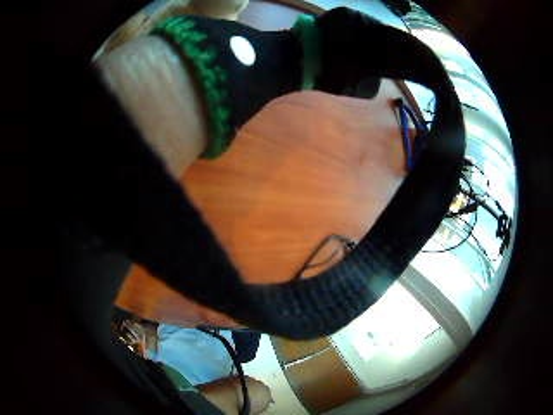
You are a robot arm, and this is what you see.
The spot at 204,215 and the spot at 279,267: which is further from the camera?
The spot at 279,267
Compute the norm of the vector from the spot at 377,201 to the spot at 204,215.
283 millimetres
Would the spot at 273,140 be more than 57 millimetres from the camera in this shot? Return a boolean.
True
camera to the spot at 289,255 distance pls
178 millimetres
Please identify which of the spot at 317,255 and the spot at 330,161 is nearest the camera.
The spot at 330,161
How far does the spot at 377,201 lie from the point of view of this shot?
219 millimetres
